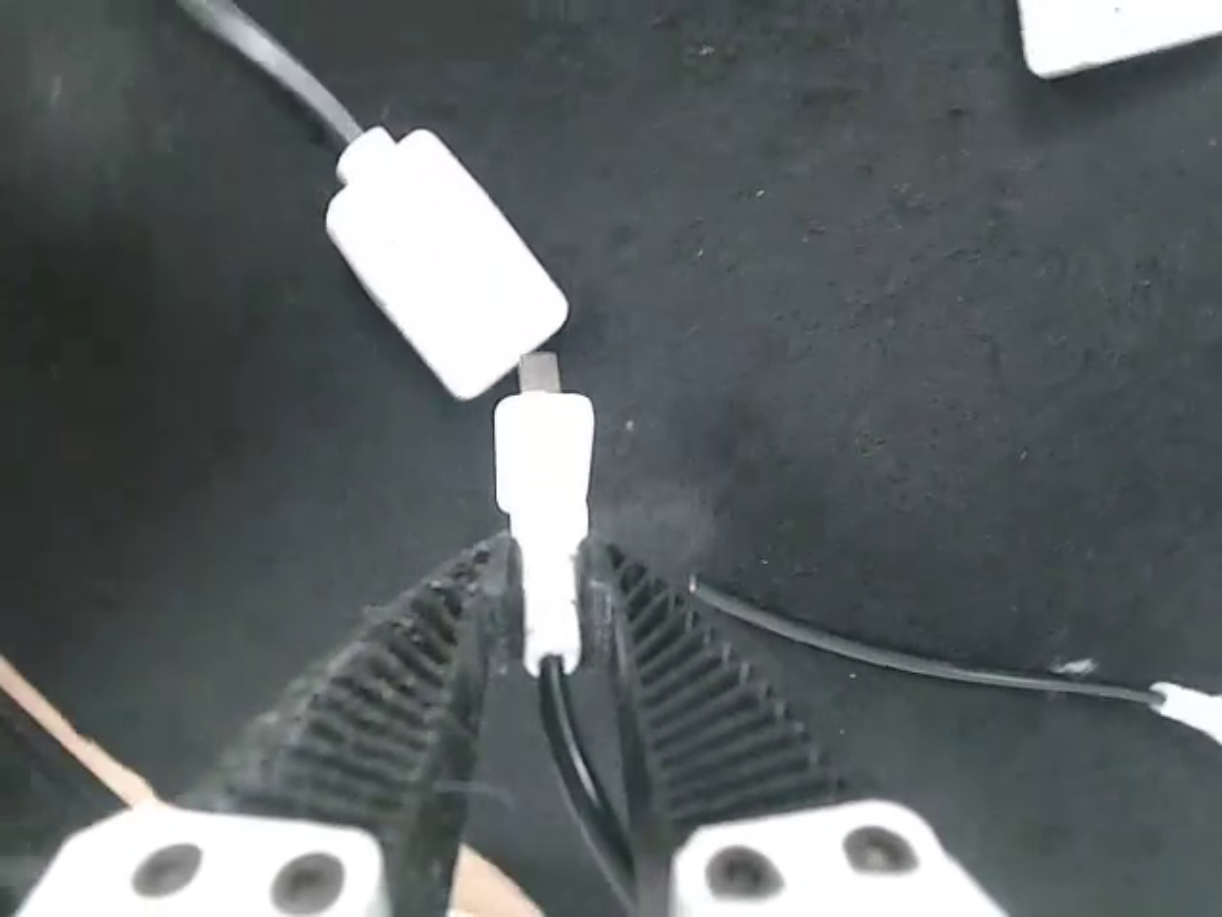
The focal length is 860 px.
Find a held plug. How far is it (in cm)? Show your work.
Pixel: (545, 459)
Edges: (508, 514), (589, 514)
Apparent span = 589 − 508 = 81 px
Real span ≈ 1.3 cm
Depth = focal length × real span / apparent span = 860 × 1.3 / 81 = 13.8 cm
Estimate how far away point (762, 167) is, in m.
0.198
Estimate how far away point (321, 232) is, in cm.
19.4
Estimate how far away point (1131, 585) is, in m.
0.228
